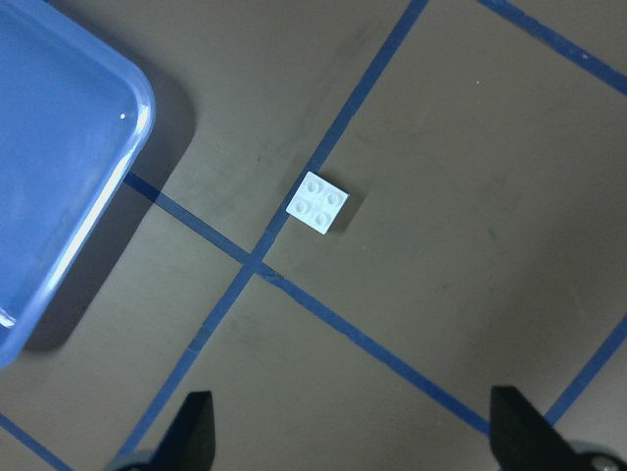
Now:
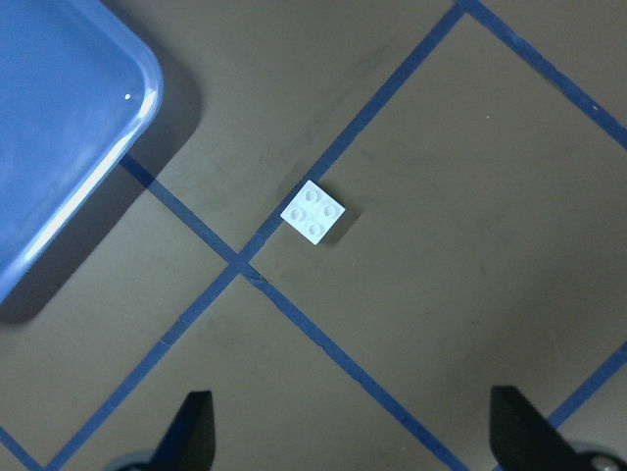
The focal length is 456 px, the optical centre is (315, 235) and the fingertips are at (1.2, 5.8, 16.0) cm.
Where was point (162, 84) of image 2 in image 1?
[153, 99]
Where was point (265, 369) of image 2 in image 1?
[292, 363]
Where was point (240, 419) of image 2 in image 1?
[275, 414]
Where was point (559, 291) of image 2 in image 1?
[574, 247]
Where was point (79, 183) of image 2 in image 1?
[89, 207]
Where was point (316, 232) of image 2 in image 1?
[323, 222]
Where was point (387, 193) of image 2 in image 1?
[388, 174]
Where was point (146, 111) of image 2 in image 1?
[142, 126]
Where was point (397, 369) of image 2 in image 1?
[422, 346]
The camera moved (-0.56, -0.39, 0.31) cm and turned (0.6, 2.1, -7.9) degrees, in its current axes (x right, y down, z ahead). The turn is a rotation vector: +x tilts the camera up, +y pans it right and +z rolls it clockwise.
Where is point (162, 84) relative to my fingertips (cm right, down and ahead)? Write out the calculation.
Match in image 1: (153, 99)
Lens distortion: small
With the camera's turn undone = (153, 99) rotated by (-0.6, -2.1, 7.9) degrees = (155, 80)
Disparity in x = 155 - 162 = -7 px, too small to triangulate
Depth by eye ≈ 30.0 cm
Right of the camera = (x - centre x) * depth / focal length = (162 - 315) * 30.0 / 456 = -10.1 cm
Down from the camera = (y - centre y) * depth / focal length = (84 - 235) * 30.0 / 456 = -9.9 cm
From the fingertips = (right, down, depth) - fingertips = (-10.1, -9.9, 30.0) - (1.2, 5.8, 16.0) = (-11.3, -15.7, 14.0) cm
Between the fingers? no
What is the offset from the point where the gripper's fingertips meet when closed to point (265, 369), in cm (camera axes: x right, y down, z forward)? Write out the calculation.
Match in image 1: (292, 363)
Lens distortion: small
With the camera's turn undone = (292, 363) rotated by (-0.6, -2.1, 7.9) degrees = (257, 363)
Disparity in x = 257 - 265 = -8 px, too small to triangulate
Depth by eye ≈ 33.6 cm
Right of the camera = (x - centre x) * depth / focal length = (265 - 315) * 33.6 / 456 = -3.7 cm
Down from the camera = (y - centre y) * depth / focal length = (369 - 235) * 33.6 / 456 = 9.9 cm
From the fingertips = (right, down, depth) - fingertips = (-3.7, 9.9, 33.6) - (1.2, 5.8, 16.0) = (-4.9, 4.1, 17.6) cm
Between the fingers? no
